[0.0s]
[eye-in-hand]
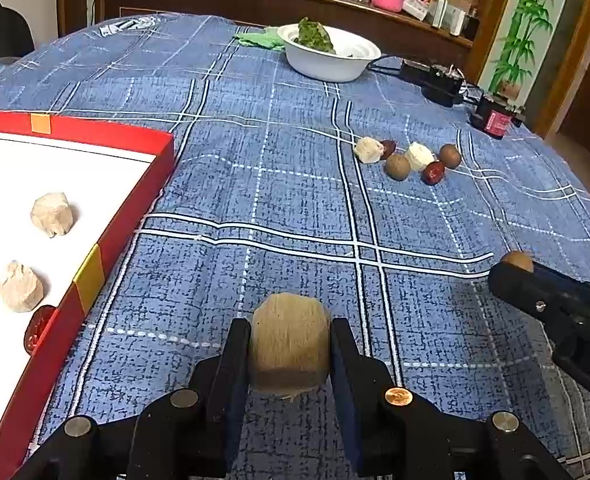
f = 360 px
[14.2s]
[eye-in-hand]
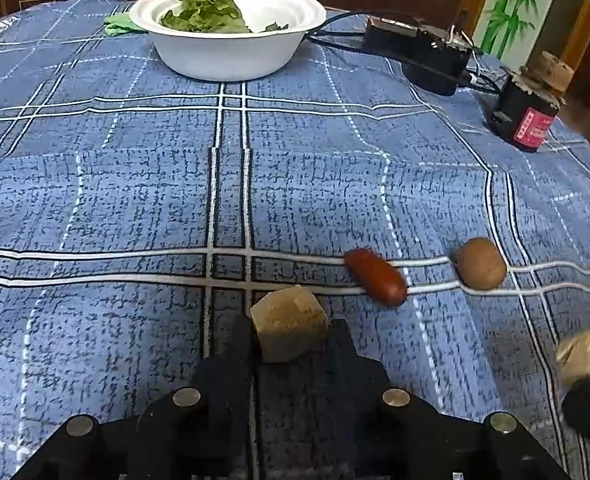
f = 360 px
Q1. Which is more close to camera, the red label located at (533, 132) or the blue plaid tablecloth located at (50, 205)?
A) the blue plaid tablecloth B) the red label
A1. A

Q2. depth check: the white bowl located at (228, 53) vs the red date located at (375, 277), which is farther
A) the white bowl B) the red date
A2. A

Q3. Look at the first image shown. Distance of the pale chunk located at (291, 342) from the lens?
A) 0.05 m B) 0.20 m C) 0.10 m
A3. C

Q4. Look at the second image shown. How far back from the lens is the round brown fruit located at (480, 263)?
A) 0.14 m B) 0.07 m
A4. A

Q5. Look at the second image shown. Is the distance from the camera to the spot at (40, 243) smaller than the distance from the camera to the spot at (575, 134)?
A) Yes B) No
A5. A

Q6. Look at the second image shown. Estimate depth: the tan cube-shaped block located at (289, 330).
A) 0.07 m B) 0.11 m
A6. B

